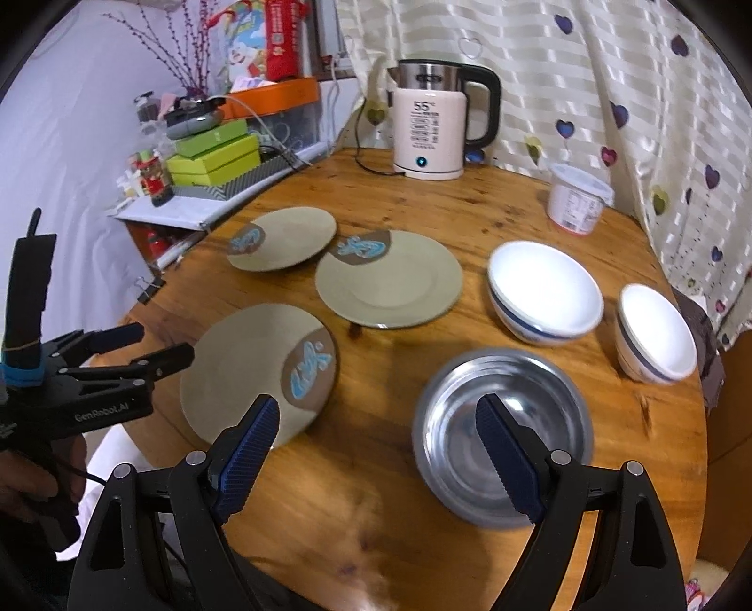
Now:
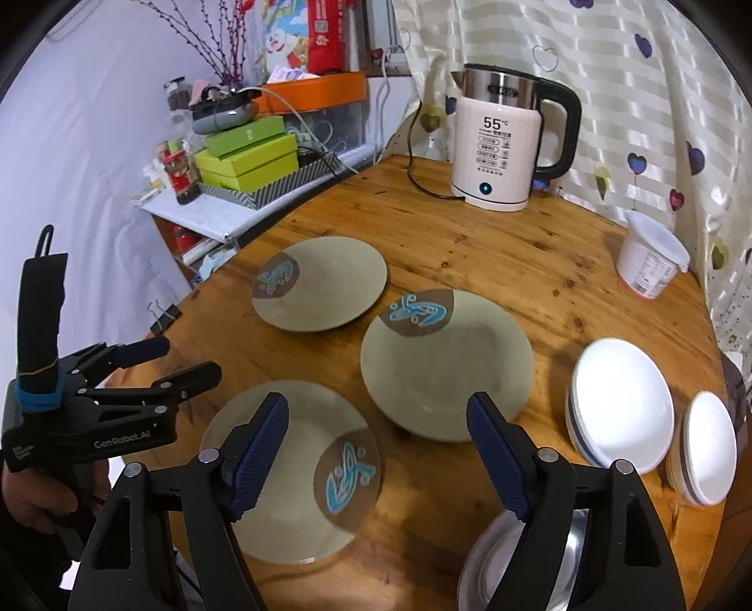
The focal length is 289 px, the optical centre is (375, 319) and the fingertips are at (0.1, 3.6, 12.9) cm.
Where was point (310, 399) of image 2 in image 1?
[274, 317]
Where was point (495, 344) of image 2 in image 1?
[428, 263]
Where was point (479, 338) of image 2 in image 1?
[414, 261]
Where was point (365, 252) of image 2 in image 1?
[318, 214]
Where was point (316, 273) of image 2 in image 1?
[278, 233]
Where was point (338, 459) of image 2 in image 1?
[300, 356]
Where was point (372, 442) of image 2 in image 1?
[327, 336]
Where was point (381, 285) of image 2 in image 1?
[331, 234]
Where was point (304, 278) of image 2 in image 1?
[269, 238]
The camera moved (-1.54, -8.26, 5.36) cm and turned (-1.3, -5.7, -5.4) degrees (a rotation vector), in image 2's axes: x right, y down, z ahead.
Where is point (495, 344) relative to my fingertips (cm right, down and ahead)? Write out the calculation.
Match in image 1: (428, 263)
Lens distortion: small
Without the rotation = (428, 263) rotated by (1.3, 5.7, 5.4) degrees = (464, 261)
Disparity in y = 261 - 344 = -83 px
Pixels from centre = 261 - 319 = -58 px
Depth = (focal length * move down - pixels from centre * move ahead) / disparity = (289 * (-8.26) - (-58) * 5.36) / (-83) = (-2387.14 - (-310.88)) / (-83) = -2076.26 / (-83) = 25.0 cm
Right of the camera ≈ 11.1 cm
Down from the camera ≈ 2.3 cm
From the fingertips = (right, down, depth) - fingertips = (11.1, 2.3, 25.0) - (0.1, 3.6, 12.9) = (11.0, -1.3, 12.1) cm
Between the fingers? no
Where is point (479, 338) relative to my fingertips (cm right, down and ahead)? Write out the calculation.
Match in image 1: (414, 261)
Lens distortion: small
Without the rotation = (414, 261) rotated by (1.3, 5.7, 5.4) degrees = (450, 258)
Disparity in y = 258 - 338 = -80 px
Pixels from centre = 258 - 319 = -61 px
Depth = (focal length * move down - pixels from centre * move ahead) / disparity = (289 * (-8.26) - (-61) * 5.36) / (-80) = (-2387.14 - (-326.96)) / (-80) = -2060.18 / (-80) = 25.8 cm
Right of the camera ≈ 9.8 cm
Down from the camera ≈ 1.8 cm
From the fingertips = (right, down, depth) - fingertips = (9.8, 1.8, 25.8) - (0.1, 3.6, 12.9) = (9.7, -1.8, 12.9) cm
Between the fingers? no
